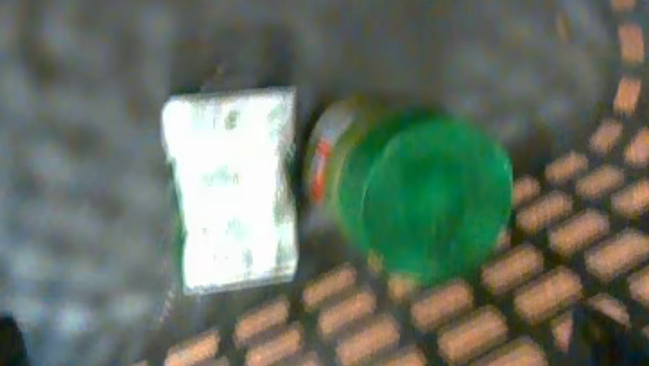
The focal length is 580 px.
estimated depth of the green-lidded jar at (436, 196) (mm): 229
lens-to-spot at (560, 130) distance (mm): 331
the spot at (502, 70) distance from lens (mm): 316
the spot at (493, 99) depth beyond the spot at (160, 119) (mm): 49
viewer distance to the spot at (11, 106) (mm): 250
